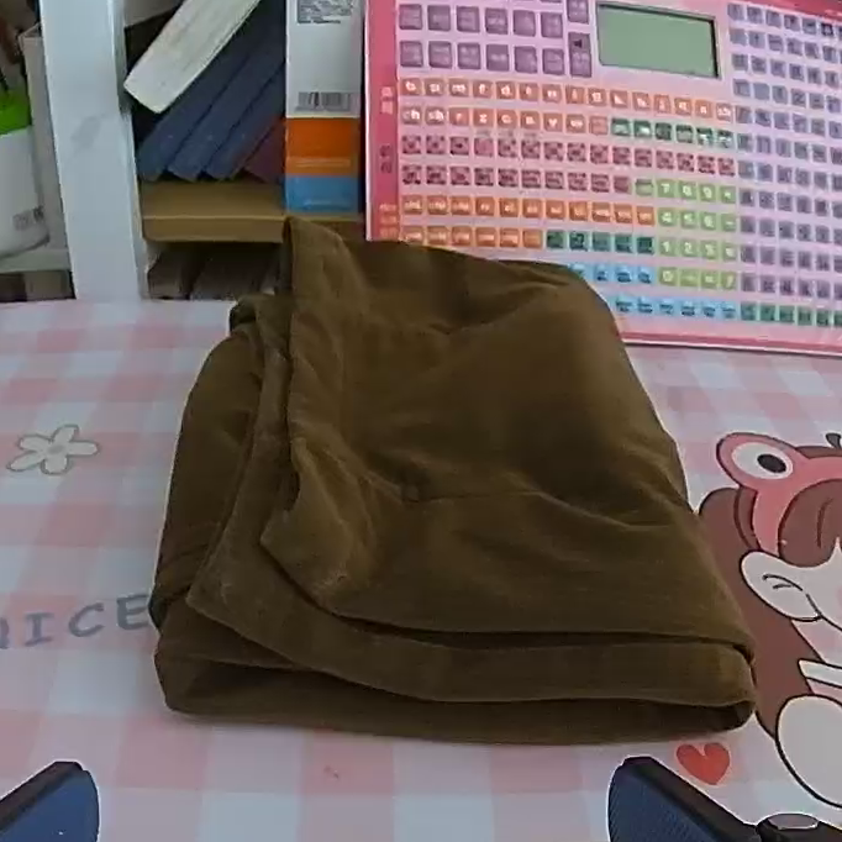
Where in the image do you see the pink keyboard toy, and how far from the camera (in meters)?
x=637, y=145, 0.431 m
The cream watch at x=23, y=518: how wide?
I can't tell, because I don't see any cream watch.
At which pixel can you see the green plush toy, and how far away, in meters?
I can't answer that: there isn't a green plush toy in the photo.
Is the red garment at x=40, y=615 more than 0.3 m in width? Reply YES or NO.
I don't see the red garment anywhere in the frame.
